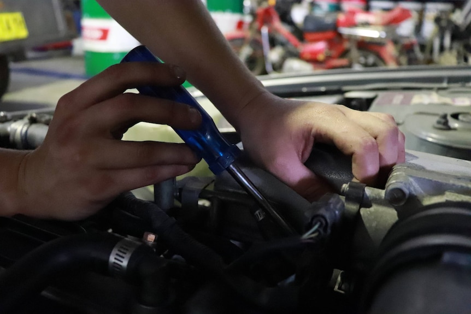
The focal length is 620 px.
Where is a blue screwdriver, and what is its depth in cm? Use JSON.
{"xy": [208, 139], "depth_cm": 50.8}
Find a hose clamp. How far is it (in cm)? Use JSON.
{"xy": [121, 256], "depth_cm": 45.9}
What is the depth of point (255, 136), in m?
0.569
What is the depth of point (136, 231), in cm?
54.7
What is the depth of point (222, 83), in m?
0.599
